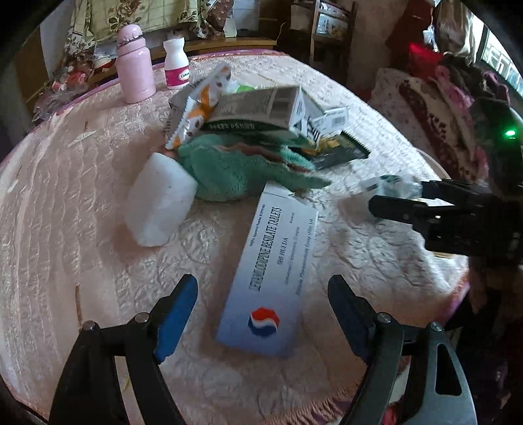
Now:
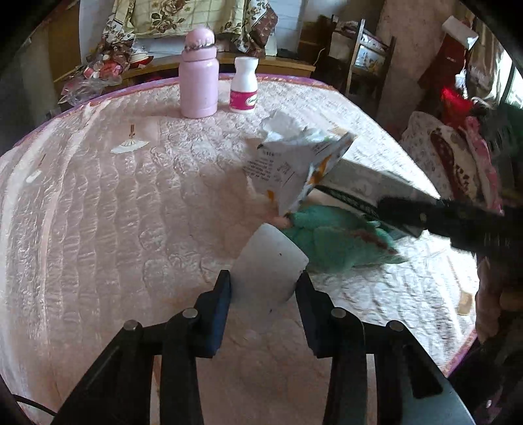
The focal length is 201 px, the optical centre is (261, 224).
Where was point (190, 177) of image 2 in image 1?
[121, 148]
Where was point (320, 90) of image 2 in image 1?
[268, 56]
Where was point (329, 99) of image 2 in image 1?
[275, 62]
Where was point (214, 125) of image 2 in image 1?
[150, 104]
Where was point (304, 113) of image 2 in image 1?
[240, 77]
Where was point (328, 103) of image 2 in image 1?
[272, 66]
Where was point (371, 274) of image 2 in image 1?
hidden
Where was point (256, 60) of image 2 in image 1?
[182, 39]
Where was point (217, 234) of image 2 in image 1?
[131, 186]
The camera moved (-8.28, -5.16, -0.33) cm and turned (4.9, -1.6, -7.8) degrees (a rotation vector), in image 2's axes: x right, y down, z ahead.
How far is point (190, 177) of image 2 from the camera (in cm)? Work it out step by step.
Match in image 1: (121, 148)
Lens distortion: too large to triangulate
Depth by eye ≈ 22.1 cm
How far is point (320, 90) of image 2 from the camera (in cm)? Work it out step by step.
Match in image 1: (268, 56)
Lens distortion: too large to triangulate
Depth by eye ≈ 51.4 cm
